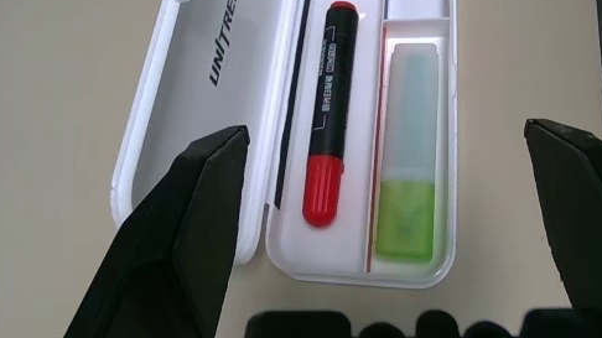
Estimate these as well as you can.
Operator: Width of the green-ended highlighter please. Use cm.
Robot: 2.6 cm
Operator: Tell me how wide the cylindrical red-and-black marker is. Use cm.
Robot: 1.7 cm
